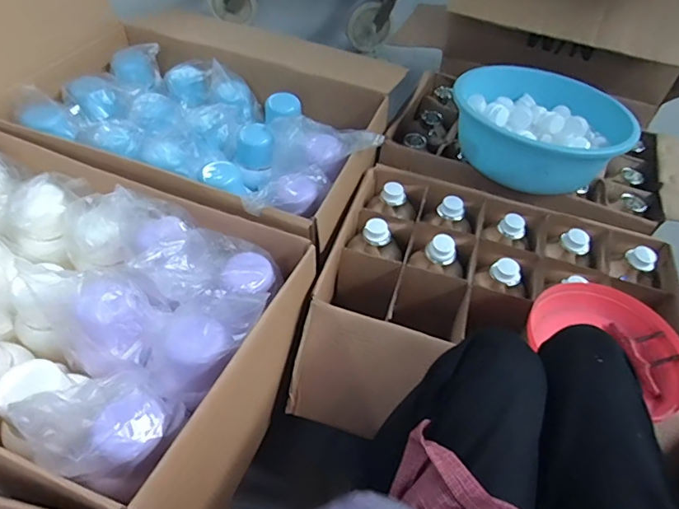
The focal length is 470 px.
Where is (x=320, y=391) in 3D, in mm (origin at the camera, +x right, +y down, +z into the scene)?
(-28, 213, 733)

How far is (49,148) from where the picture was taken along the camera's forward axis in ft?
2.833

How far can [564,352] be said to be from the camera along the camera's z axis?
48.2cm

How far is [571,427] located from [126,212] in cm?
67.5

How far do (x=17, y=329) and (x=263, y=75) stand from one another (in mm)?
736

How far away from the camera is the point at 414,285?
0.827m

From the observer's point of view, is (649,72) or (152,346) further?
(649,72)

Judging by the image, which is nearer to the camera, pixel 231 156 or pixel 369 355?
pixel 369 355

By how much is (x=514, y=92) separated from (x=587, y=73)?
334mm

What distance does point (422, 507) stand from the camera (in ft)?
1.332

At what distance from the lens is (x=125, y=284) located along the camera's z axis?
665 mm

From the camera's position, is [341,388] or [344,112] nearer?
[341,388]

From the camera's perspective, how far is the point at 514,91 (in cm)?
104.9

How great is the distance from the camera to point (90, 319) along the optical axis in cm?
65.6

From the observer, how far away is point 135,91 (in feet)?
3.475

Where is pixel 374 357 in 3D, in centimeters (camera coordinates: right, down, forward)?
(5.4, 15.7, 71.6)

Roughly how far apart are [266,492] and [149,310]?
1.227 ft

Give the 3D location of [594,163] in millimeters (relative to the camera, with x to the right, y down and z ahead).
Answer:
(487, -174, 873)

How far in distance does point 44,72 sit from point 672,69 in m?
1.409

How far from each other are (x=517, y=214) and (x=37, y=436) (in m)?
0.813

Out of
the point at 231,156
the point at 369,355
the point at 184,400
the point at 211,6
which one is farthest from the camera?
the point at 211,6

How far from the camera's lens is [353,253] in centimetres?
83.1

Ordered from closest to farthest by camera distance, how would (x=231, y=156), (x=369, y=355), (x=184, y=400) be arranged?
1. (x=184, y=400)
2. (x=369, y=355)
3. (x=231, y=156)
